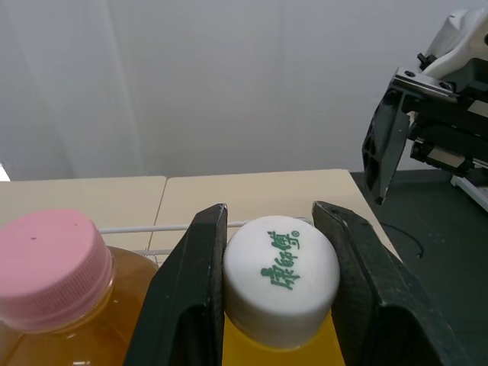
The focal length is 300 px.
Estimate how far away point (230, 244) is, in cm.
7.9
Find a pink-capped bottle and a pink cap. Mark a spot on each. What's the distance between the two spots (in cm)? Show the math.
Pink-capped bottle: at (73, 290), depth ≈ 7.6 cm
Pink cap: at (55, 255), depth ≈ 7.7 cm
Offset in the image plane ≈ 1.0 cm
Depth offset = 7.7 − 7.6 = 0.1 cm
Straight-line distance = √(offset in the image plane² + depth offset²) = √(1.0² + 0.1²) = 1.0 cm
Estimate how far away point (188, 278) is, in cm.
6.4
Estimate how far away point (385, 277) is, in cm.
6.1
